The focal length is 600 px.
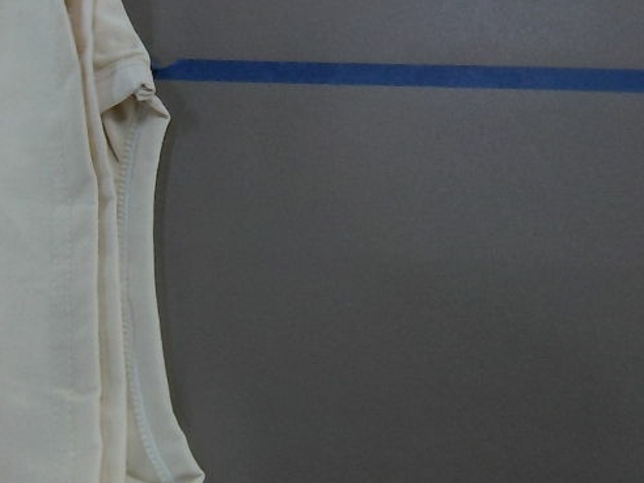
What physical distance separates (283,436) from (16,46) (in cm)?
21.0

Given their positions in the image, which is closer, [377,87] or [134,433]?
[134,433]

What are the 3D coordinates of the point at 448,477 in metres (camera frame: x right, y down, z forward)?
(0.049, 0.091, 0.233)

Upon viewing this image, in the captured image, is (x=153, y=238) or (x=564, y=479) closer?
(x=564, y=479)

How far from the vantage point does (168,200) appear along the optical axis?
26.0cm

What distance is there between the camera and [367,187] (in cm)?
25.6

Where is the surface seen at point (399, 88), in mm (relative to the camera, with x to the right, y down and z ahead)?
(34, -66, 263)

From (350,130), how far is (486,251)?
0.077 meters

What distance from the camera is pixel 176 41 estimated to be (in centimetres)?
27.3

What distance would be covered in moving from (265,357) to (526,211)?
0.404 feet

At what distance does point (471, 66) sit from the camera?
10.38 inches

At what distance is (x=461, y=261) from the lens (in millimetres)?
249

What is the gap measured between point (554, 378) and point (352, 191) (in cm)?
11.0

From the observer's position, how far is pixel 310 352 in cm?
24.5

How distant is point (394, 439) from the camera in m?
0.237

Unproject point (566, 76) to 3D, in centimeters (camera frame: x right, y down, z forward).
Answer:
(10.3, -7.0, 26.0)

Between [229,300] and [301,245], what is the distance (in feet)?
0.124

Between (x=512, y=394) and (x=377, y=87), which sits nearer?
(x=512, y=394)

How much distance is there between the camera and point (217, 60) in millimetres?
270

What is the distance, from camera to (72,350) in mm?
244

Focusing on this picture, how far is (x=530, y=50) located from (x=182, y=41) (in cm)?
15.3
